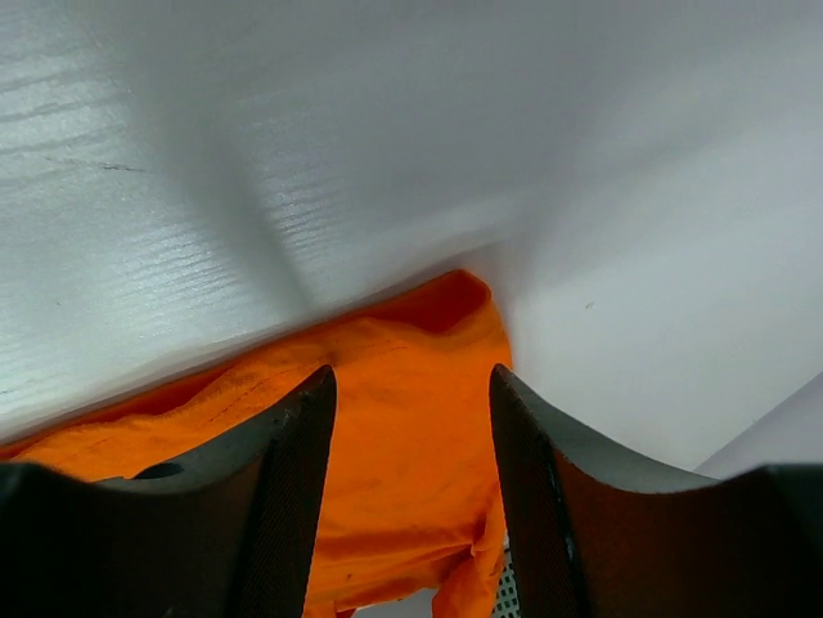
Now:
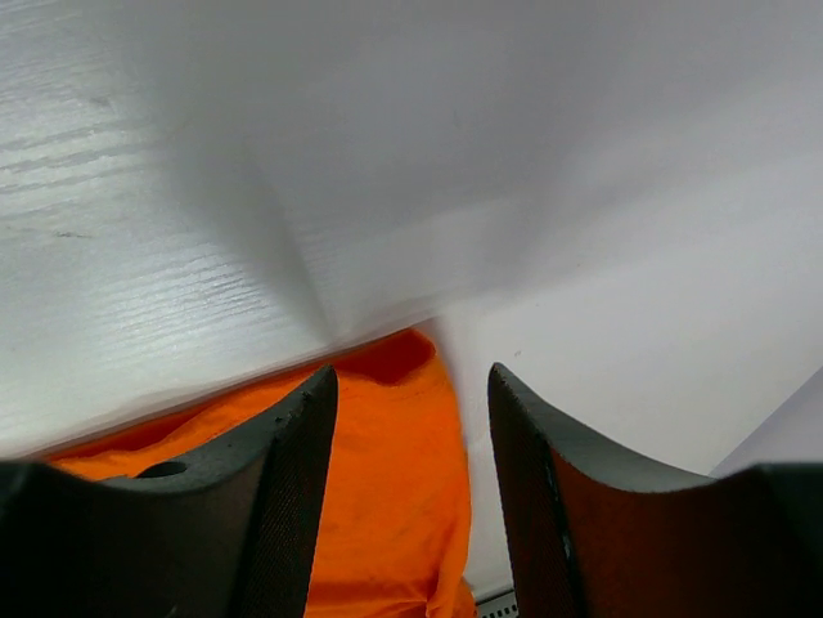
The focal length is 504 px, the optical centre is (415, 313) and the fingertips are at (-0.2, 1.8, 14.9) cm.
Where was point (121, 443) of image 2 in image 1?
[145, 406]
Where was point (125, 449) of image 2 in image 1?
[148, 413]
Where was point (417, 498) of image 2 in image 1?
[464, 453]
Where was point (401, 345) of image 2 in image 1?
[452, 287]
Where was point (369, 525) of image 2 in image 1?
[412, 479]
